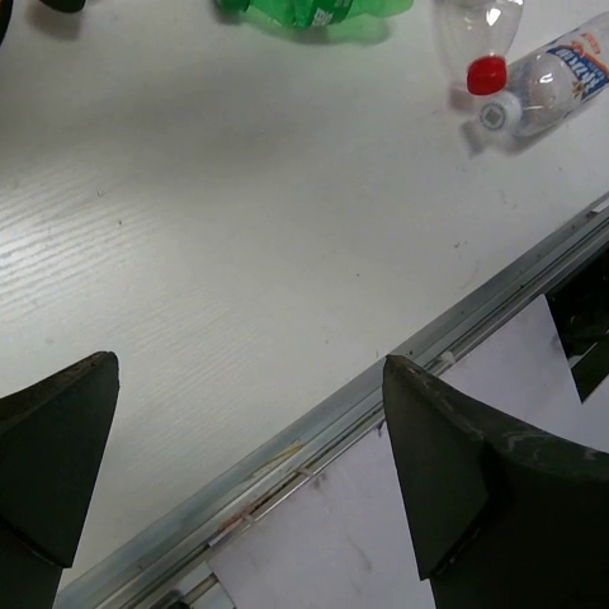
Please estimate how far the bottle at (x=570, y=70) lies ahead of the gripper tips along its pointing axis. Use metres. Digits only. 0.341
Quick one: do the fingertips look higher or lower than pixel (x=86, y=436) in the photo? higher
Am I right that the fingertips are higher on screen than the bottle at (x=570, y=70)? no
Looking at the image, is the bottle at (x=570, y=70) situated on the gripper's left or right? right
